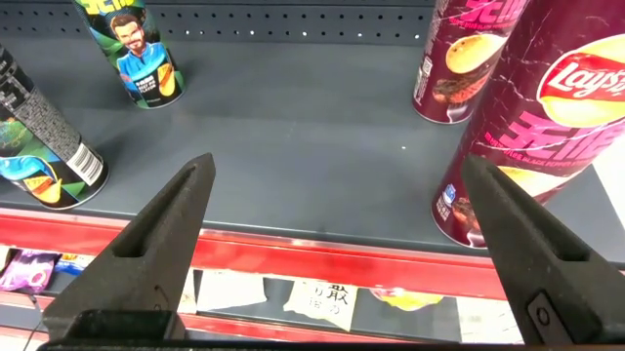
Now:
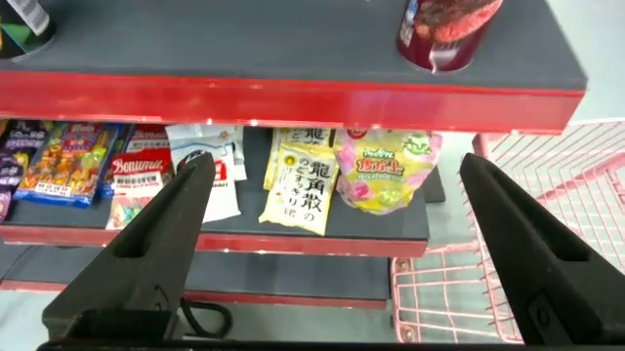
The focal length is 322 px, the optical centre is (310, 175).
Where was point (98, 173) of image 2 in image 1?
hidden
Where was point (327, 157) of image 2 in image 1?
hidden
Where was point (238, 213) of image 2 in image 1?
[264, 299]
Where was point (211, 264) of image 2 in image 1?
hidden
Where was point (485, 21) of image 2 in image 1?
hidden
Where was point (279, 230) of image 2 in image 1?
[303, 321]
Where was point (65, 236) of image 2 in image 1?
hidden
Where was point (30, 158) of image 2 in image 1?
hidden
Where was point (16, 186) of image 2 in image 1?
[58, 256]
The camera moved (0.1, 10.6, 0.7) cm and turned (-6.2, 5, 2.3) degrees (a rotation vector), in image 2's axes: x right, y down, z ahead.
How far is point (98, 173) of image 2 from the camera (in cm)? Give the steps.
Match in image 1: hidden, so can't triangulate
Depth: about 67.2 cm
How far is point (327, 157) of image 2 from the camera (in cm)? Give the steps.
Match in image 1: hidden, so can't triangulate
Depth: about 68.4 cm
